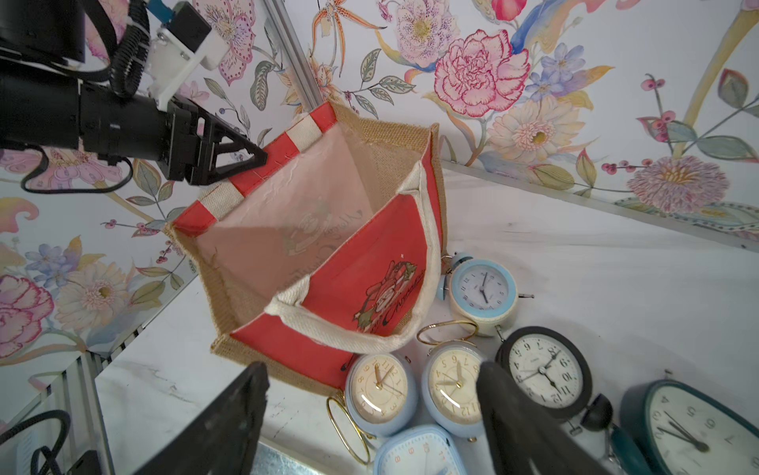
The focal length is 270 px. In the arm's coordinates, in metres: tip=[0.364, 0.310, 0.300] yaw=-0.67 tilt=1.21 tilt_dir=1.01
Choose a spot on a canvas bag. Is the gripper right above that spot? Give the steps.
Canvas bag: pixel (357, 246)
Where the gripper would land: (437, 447)
Gap right in the image ≈ -0.030 m
Gap up in the image ≈ 0.105 m
Image right, in the arm's axes = (cos(yaw), sin(yaw)) = (cos(-0.67), sin(-0.67)) = (0.784, -0.621)
Image up, in the arm's axes = (-sin(yaw), cos(yaw)) = (0.621, 0.784)
Move = gap right × image right + gap up × image up = -0.030 × (0.784, -0.621) + 0.105 × (0.621, 0.784) = (0.042, 0.101) m
Target = tip + move = (0.364, 0.310) + (0.042, 0.101) = (0.406, 0.411) m
Length of the move = √(0.042² + 0.101²) = 0.109 m
Lined up (within 0.02 m)? 0.109 ≥ 0.02, so no
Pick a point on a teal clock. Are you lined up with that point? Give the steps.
Teal clock: pixel (660, 421)
Where the gripper would land: (437, 447)
Gap right in the image ≈ 0.195 m
Gap up in the image ≈ 0.014 m
Image right, in the arm's axes = (cos(yaw), sin(yaw)) = (cos(-0.67), sin(-0.67)) = (0.784, -0.621)
Image up, in the arm's axes = (-sin(yaw), cos(yaw)) = (0.621, 0.784)
Move = gap right × image right + gap up × image up = 0.195 × (0.784, -0.621) + 0.014 × (0.621, 0.784) = (0.162, -0.110) m
Target = tip + move = (0.364, 0.310) + (0.162, -0.110) = (0.526, 0.200) m
Length of the move = √(0.162² + (-0.110)²) = 0.196 m
Lined up (within 0.02 m)? 0.196 ≥ 0.02, so no
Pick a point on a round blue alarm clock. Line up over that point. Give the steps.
Round blue alarm clock: pixel (480, 285)
Where the gripper would land: (437, 447)
Gap right in the image ≈ 0.080 m
Gap up in the image ≈ 0.152 m
Image right, in the arm's axes = (cos(yaw), sin(yaw)) = (cos(-0.67), sin(-0.67)) = (0.784, -0.621)
Image up, in the arm's axes = (-sin(yaw), cos(yaw)) = (0.621, 0.784)
Move = gap right × image right + gap up × image up = 0.080 × (0.784, -0.621) + 0.152 × (0.621, 0.784) = (0.157, 0.069) m
Target = tip + move = (0.364, 0.310) + (0.157, 0.069) = (0.521, 0.379) m
Length of the move = √(0.157² + 0.069²) = 0.171 m
Lined up already (within 0.02 m)? 0.171 ≥ 0.02, so no
